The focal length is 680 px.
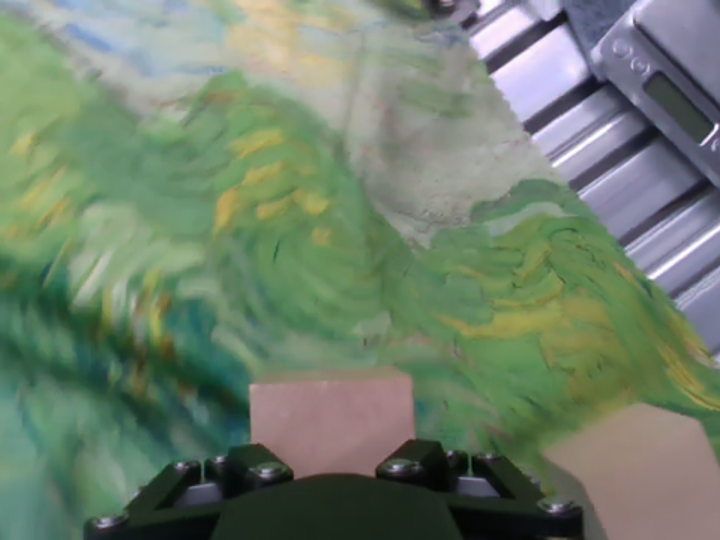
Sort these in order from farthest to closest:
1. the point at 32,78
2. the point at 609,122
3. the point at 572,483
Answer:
the point at 609,122
the point at 32,78
the point at 572,483

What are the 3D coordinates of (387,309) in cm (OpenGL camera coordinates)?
(1.4, -2.0, -34.9)

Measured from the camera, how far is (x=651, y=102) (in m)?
0.351

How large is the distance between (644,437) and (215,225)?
227 mm

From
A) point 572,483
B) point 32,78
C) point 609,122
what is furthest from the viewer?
point 609,122

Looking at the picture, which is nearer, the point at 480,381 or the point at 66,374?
the point at 66,374

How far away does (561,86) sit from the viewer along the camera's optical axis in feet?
1.185

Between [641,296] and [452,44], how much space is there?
0.163 metres

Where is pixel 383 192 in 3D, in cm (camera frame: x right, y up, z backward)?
(1.2, 4.0, -34.8)

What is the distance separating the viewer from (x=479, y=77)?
344mm

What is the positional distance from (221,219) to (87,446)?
0.130 m

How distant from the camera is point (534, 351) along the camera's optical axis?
1.142ft

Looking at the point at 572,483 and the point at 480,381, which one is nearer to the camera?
the point at 572,483

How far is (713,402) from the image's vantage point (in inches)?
14.34

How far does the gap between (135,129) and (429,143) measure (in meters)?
0.150

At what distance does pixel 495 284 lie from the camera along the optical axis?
35.5 cm

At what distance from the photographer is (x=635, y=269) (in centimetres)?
35.9

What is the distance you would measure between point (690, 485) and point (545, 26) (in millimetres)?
236

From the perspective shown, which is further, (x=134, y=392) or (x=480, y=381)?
(x=480, y=381)

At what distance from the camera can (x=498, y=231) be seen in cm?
35.5

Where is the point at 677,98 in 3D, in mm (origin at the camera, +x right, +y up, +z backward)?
(162, 88, -351)

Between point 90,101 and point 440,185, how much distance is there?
182mm

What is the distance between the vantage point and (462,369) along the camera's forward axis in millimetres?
352
